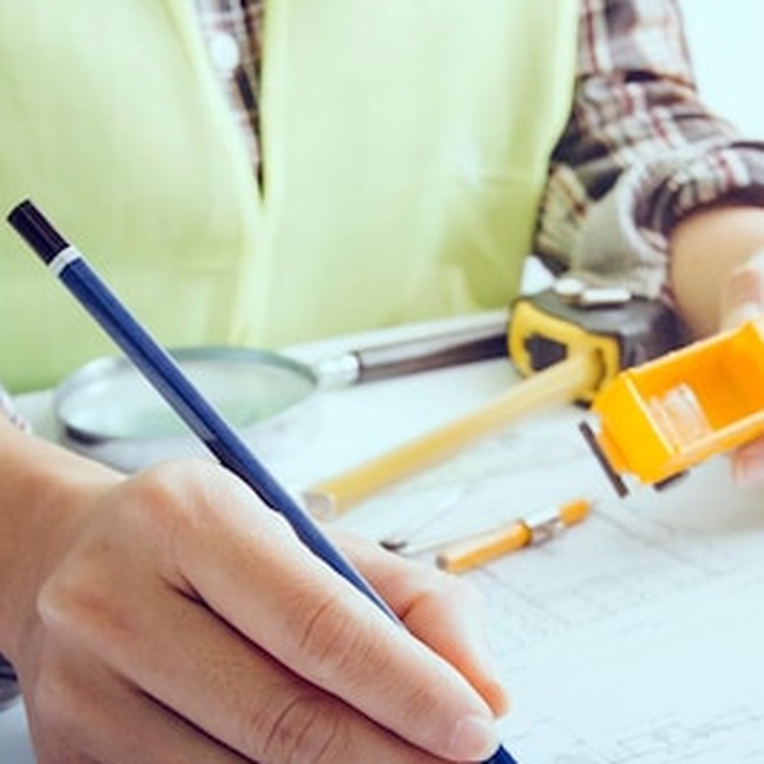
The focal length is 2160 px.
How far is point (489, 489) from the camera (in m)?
0.648
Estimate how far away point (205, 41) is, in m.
0.715
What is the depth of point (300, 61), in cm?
73.7
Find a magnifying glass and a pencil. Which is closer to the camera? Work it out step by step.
Magnifying glass: pixel (236, 392), depth ~ 68.8 cm
Pencil: pixel (222, 443), depth ~ 47.2 cm
Comparison: 47.2 < 68.8
Closer to the camera: pencil
